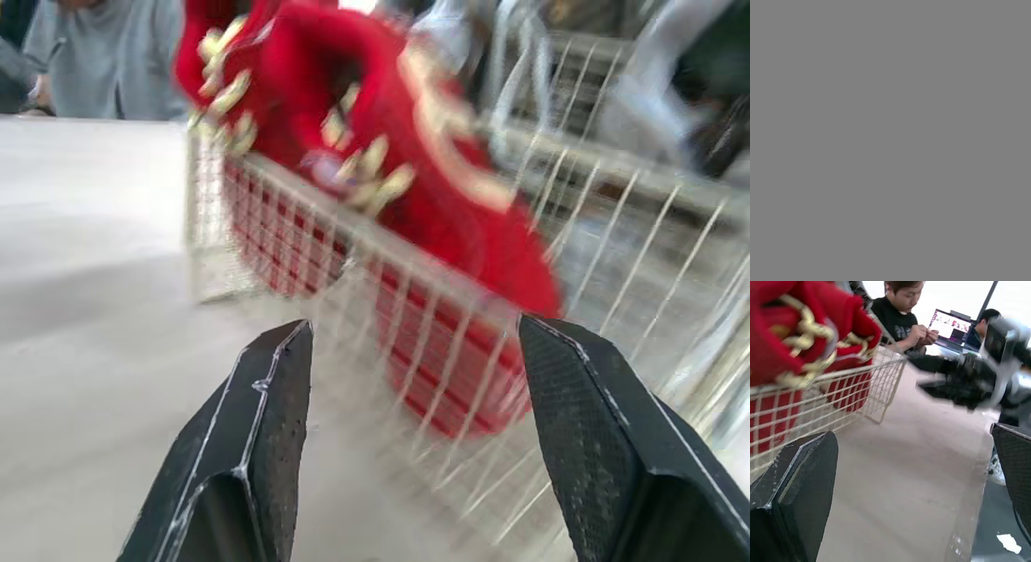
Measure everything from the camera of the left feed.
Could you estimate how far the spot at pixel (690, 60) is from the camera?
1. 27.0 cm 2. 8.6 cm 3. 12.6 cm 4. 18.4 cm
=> 4
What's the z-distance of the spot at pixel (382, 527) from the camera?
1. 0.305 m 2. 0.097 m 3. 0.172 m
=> 3
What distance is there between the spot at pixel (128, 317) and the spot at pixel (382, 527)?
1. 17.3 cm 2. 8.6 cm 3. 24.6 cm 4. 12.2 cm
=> 1
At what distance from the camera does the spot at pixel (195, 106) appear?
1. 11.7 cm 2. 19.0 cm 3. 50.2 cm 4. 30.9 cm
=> 2
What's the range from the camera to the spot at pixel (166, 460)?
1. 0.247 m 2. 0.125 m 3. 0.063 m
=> 3
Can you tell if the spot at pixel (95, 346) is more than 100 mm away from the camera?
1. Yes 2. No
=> 1
